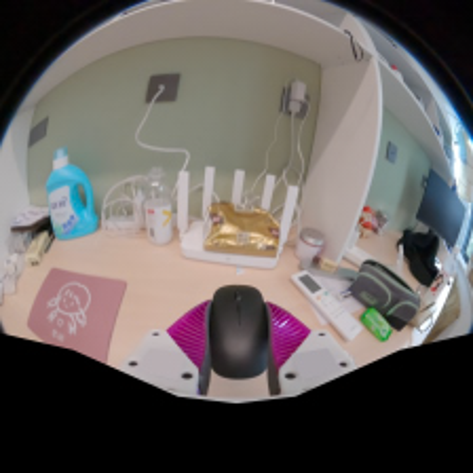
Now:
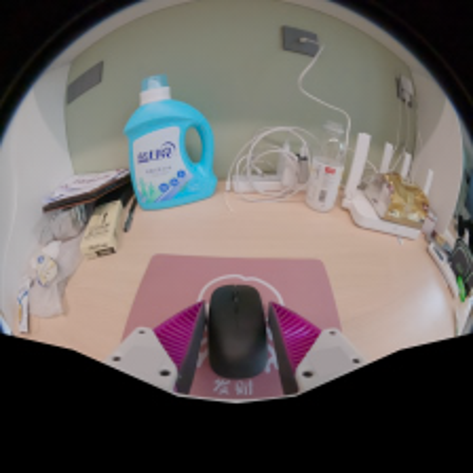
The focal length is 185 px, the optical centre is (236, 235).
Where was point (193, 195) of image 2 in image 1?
[80, 231]
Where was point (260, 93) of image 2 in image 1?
[126, 149]
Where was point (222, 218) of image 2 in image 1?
[89, 249]
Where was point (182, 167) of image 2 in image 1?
[72, 213]
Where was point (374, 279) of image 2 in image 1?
[165, 303]
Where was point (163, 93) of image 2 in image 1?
[64, 161]
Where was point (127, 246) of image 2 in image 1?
[44, 261]
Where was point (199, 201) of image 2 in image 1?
[85, 236]
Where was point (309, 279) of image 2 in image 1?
[110, 293]
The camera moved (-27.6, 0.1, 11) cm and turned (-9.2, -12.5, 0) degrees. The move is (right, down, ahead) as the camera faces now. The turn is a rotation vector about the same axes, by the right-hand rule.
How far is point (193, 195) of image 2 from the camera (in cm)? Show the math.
Match in image 1: (80, 231)
Lens distortion: too large to triangulate
Estimated depth ≈ 37.1 cm
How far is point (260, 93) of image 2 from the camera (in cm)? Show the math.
Match in image 1: (126, 149)
Lens distortion: too large to triangulate
Estimated depth ≈ 31.7 cm
